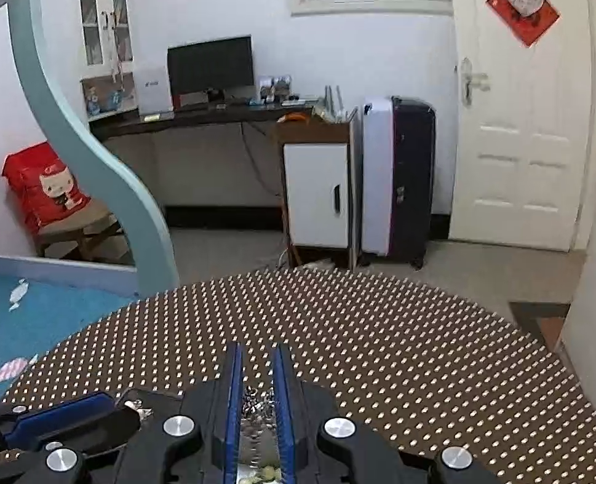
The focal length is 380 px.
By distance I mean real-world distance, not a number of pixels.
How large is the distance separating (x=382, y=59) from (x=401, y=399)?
6.345 ft

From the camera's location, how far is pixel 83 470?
0.056 m

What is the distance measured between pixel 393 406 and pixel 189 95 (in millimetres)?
2174

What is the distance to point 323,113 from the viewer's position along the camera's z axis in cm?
158.3

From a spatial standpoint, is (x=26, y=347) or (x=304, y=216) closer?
(x=26, y=347)

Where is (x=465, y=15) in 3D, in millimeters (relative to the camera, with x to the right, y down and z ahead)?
(880, -1146, 1541)

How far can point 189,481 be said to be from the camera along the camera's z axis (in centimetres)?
6.1

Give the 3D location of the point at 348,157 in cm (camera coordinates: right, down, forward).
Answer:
(21.0, -34.4, 152.5)

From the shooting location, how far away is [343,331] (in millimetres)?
374

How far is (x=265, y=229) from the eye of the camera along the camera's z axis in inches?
94.06

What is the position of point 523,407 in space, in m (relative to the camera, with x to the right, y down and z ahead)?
(0.196, 0.135, 0.259)

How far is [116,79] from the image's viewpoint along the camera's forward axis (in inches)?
75.17

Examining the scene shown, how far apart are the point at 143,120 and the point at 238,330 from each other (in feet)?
5.799

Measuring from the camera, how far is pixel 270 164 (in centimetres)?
223.7

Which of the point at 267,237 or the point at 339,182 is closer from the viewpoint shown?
the point at 339,182

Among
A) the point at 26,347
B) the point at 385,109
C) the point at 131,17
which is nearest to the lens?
the point at 26,347

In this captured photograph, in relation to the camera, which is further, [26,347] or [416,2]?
[416,2]

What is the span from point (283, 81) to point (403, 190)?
0.837 m

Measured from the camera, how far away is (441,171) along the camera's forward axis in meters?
2.007

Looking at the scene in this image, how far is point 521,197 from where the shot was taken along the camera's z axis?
6.117ft

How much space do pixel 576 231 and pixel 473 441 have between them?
223.2 centimetres

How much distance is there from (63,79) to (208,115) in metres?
0.807

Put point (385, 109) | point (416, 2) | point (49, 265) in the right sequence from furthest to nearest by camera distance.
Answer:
1. point (416, 2)
2. point (385, 109)
3. point (49, 265)
